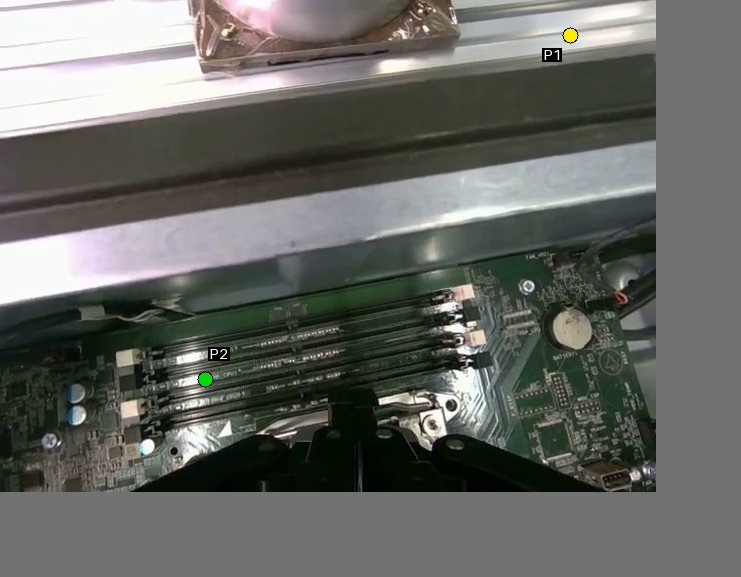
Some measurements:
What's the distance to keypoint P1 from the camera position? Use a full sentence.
From the viewpoint of this photo, keypoint P1 is 26.5 cm away.
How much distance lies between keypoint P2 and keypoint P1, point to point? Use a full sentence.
The real-world distance between keypoint P2 and keypoint P1 is approximately 30.6 cm.
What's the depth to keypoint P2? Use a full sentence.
By my estimate, keypoint P2 is 18.4 cm from the camera.
